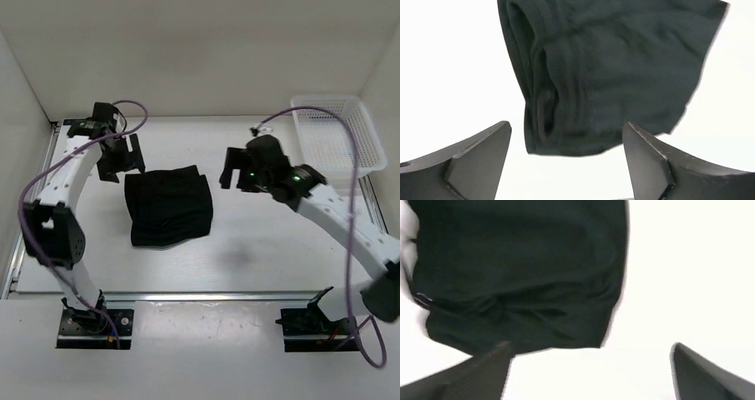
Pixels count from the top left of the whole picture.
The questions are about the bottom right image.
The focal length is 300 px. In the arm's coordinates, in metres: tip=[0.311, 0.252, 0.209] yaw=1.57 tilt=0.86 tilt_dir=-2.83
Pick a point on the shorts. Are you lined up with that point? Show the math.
Shorts: at (513, 243)
Going straight down, the gripper lands at: (655, 317)
Error right in the picture ≈ -0.179 m
Error up in the picture ≈ 0.088 m
Picture right, in the arm's axes = (cos(yaw), sin(yaw)) = (cos(1.57), sin(1.57)) = (0.001, 1.000)
Picture up, in the arm's axes = (-sin(yaw), cos(yaw)) = (-1.000, 0.001)
Move = error right × picture right + error up × picture up = -0.179 × (0.001, 1.000) + 0.088 × (-1.000, 0.001) = (-0.088, -0.179) m
Target = tip + move = (0.311, 0.252) + (-0.088, -0.179) = (0.223, 0.073) m
Distance to move = √((-0.088)² + (-0.179)²) = 0.199 m
Lined up (within 0.02 m)? 0.199 ≥ 0.02, so no
